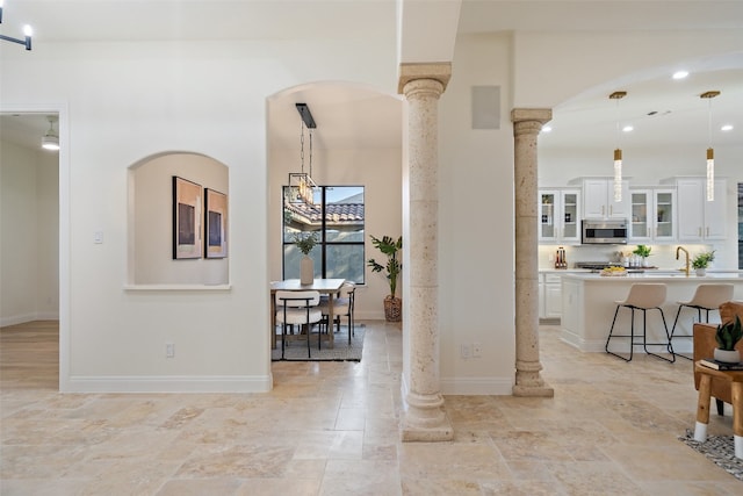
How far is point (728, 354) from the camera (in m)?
2.44
